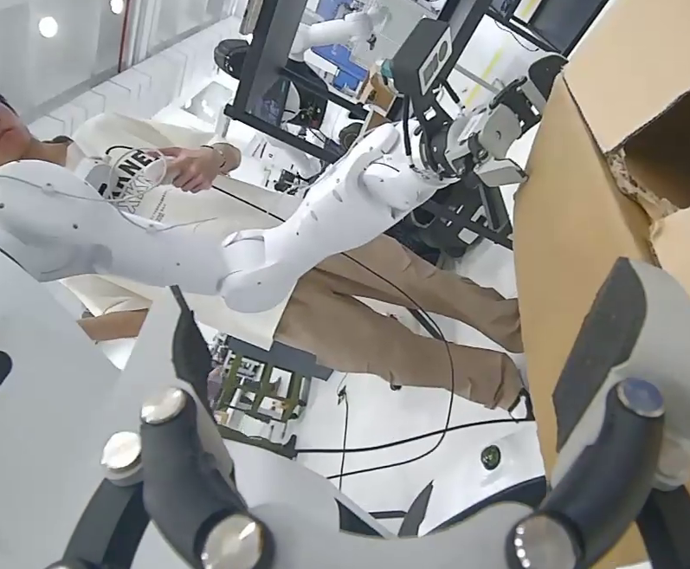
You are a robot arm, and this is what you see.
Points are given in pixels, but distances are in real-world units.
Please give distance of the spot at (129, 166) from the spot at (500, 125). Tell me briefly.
Approximately 77.7 cm.
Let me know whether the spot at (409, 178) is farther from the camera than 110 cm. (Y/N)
N
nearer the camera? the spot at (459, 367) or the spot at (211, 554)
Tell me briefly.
The spot at (211, 554) is nearer the lens.
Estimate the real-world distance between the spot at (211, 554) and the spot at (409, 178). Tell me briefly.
I get 46.2 cm.
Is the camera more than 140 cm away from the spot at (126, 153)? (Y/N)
N
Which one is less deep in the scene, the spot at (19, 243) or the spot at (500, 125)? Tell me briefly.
The spot at (500, 125) is in front.
